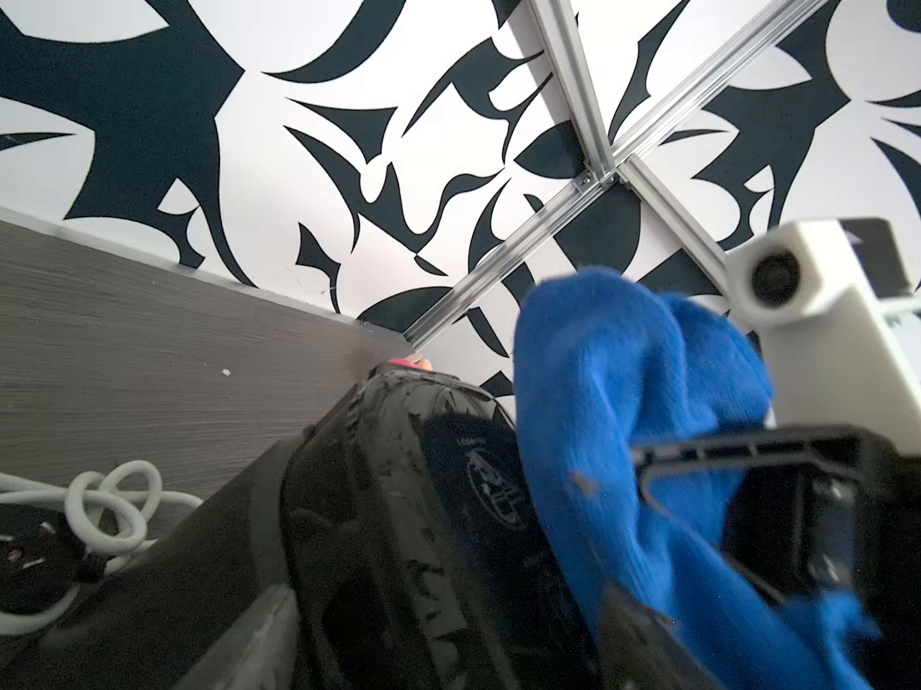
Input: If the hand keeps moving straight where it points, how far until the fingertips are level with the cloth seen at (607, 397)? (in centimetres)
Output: 2.5 centimetres
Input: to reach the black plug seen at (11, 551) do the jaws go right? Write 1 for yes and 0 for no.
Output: 0
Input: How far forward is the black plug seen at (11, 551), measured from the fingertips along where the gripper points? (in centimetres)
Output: 7.6 centimetres
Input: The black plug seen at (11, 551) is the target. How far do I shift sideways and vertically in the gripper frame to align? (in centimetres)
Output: 19.3 centimetres left, 6.8 centimetres down
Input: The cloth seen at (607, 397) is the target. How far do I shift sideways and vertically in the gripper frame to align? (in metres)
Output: 0.040 metres right, 0.037 metres up
